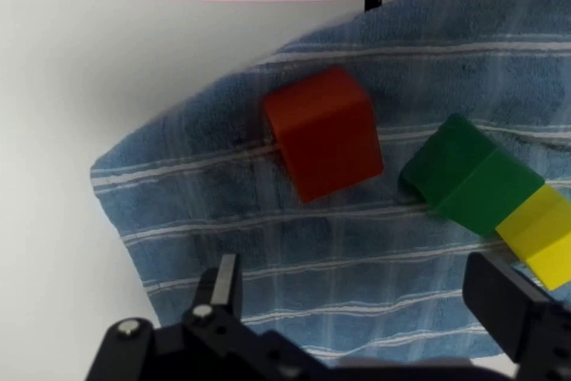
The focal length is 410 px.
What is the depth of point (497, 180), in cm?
24.2
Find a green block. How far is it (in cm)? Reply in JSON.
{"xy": [473, 173], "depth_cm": 23.8}
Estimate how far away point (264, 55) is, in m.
0.235
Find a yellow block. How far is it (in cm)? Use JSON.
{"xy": [554, 235], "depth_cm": 28.7}
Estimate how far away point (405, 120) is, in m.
0.265
